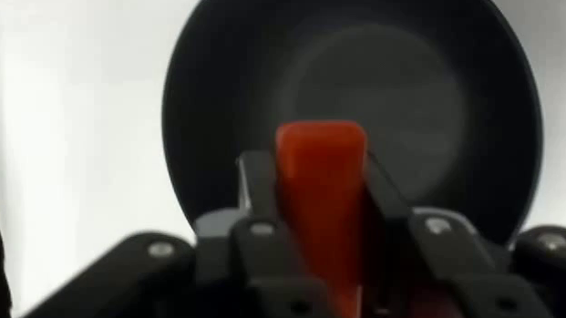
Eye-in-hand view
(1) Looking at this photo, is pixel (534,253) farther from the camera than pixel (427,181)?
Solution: No.
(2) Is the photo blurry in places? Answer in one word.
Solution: Yes
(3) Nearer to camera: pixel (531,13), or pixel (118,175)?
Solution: Pixel (531,13).
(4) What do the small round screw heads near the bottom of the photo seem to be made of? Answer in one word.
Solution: Metal
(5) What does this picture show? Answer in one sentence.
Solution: A black gripper holds a smooth red-orange object over a dark round bowl on a white surface.
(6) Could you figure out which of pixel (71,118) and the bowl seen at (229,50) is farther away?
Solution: Pixel (71,118).
